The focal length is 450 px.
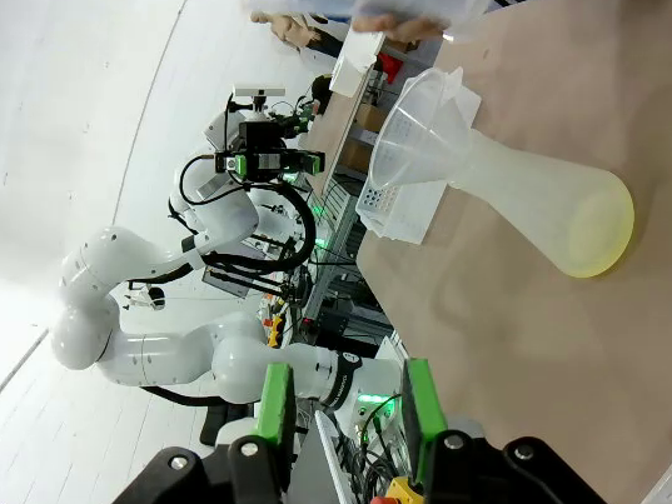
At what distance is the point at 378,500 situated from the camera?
2.160 feet

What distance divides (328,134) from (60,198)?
10.744 ft

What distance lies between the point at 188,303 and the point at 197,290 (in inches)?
5.63

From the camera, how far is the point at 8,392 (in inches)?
102.27

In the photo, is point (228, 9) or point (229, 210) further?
point (228, 9)

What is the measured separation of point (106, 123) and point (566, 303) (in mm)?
4368

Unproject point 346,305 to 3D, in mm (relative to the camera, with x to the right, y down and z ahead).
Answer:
(46, 247, 2085)

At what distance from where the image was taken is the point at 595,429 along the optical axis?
309 mm

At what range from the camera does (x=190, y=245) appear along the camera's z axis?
79.0cm

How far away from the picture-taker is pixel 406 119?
1.127 ft

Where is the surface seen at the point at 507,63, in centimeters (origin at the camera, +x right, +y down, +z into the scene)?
(26.8, -29.7, 63.7)

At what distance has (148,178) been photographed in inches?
159.79

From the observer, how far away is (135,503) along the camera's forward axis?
3.05 inches

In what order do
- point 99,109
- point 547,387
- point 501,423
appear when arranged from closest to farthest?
1. point 547,387
2. point 501,423
3. point 99,109

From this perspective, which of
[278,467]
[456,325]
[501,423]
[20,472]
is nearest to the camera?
[278,467]

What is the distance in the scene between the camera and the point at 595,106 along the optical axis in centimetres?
42.5

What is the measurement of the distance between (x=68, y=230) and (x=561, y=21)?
178.77 inches

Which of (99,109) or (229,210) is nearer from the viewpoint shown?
(229,210)

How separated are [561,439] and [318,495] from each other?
796 mm

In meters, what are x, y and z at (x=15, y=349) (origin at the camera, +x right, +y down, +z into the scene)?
(-2.687, 0.796, 3.088)

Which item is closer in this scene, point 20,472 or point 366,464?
point 366,464

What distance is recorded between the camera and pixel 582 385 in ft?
1.122

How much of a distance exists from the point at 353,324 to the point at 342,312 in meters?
0.076
